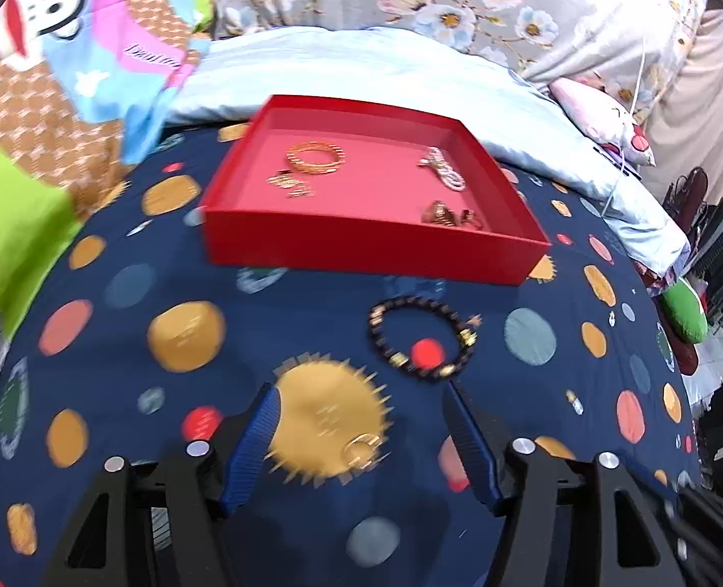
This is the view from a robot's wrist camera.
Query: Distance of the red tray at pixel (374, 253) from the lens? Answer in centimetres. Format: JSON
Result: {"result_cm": 19.8}
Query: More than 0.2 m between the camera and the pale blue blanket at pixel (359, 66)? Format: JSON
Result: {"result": true}
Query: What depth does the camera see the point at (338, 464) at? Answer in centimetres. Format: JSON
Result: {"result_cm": 13.7}
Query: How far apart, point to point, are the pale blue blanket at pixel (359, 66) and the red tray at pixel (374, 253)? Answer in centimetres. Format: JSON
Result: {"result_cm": 53.1}
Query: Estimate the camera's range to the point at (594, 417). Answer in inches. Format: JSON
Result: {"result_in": 6.7}
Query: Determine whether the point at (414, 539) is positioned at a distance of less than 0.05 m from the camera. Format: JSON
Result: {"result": false}
